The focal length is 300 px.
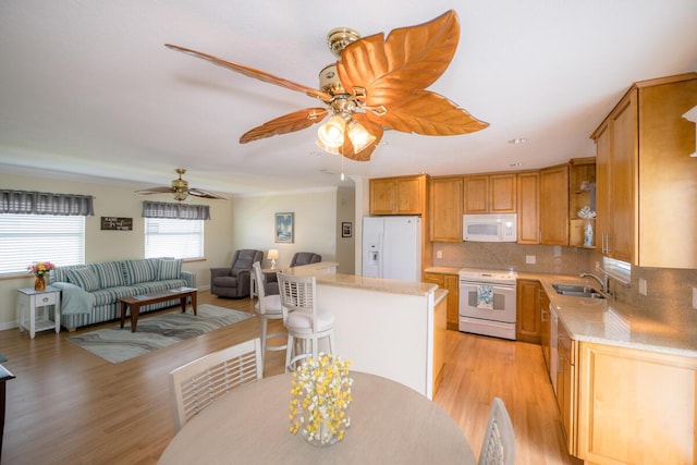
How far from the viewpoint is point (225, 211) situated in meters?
7.73

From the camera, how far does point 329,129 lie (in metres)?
1.23

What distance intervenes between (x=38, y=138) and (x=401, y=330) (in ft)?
12.9

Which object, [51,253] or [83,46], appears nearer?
[83,46]

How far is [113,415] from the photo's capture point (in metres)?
2.41

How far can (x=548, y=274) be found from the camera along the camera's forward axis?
415 centimetres

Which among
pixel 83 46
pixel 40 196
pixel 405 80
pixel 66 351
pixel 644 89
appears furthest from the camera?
pixel 40 196

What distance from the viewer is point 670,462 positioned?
1.60 meters

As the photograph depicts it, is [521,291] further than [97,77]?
Yes

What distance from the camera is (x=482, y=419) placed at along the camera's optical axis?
2.34 metres

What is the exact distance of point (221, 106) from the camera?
211cm

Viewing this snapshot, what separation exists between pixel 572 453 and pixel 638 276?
4.90 ft

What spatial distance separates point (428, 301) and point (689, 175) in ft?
5.63

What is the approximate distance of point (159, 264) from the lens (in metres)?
5.79

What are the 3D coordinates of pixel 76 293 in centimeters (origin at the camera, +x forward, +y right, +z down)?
(426, -391, 88)

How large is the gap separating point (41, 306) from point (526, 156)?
6.72 m

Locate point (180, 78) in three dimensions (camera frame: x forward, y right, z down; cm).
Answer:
(174, -99, -90)

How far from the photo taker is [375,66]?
0.93 meters

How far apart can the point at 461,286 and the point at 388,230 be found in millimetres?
1306

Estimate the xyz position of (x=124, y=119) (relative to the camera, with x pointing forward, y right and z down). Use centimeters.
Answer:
(235, -178, -90)

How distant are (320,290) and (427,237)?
230 cm

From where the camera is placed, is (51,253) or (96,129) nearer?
(96,129)

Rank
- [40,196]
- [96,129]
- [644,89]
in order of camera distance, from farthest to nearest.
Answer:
1. [40,196]
2. [96,129]
3. [644,89]
